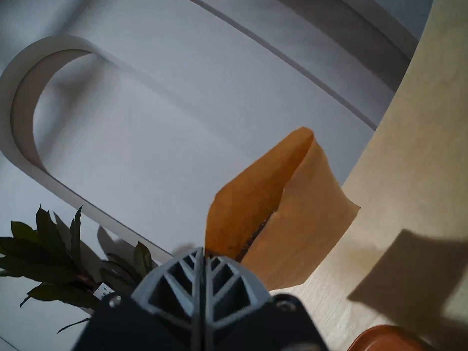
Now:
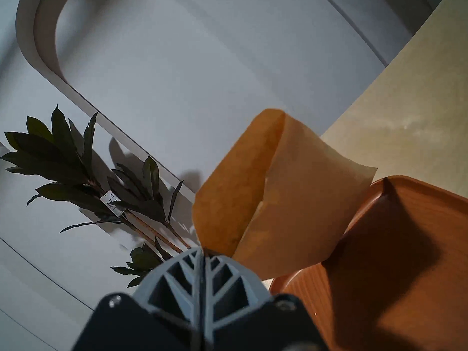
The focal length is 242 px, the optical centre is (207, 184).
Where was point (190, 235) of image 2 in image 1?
hidden
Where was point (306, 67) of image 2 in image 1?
[279, 130]
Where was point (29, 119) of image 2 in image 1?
[13, 223]
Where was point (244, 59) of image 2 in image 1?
[218, 132]
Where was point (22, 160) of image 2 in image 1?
[10, 264]
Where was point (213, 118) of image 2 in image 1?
[198, 190]
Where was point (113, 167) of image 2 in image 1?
[104, 257]
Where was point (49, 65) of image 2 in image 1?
[30, 159]
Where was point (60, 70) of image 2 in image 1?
[42, 164]
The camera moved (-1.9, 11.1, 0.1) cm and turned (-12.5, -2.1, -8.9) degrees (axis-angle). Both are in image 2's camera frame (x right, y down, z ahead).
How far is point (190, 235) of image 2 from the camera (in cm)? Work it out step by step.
In image 1: hidden, so can't triangulate
Estimated depth ≈ 145.5 cm
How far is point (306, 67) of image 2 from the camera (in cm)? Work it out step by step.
In image 1: (279, 130)
Lens distortion: too large to triangulate
Estimated depth ≈ 124.2 cm
